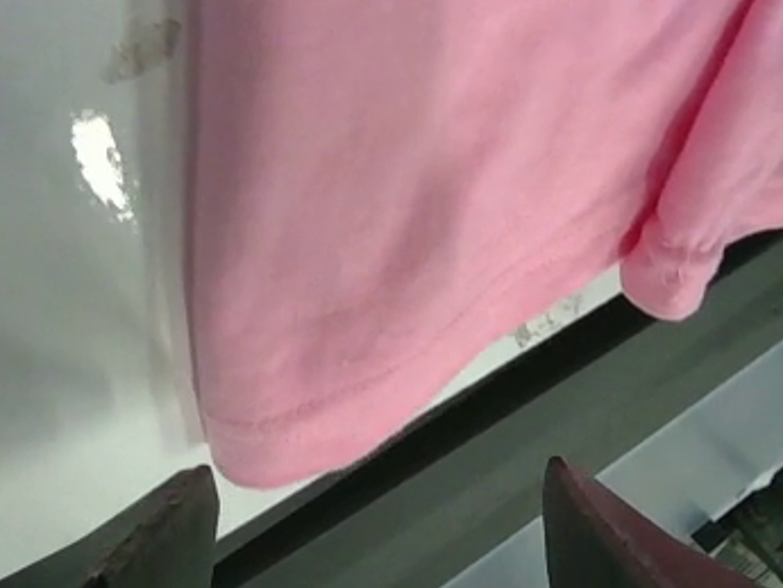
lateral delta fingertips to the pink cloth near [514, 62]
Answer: right 0.024 m
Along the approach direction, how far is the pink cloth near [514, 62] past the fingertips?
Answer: 0.053 m
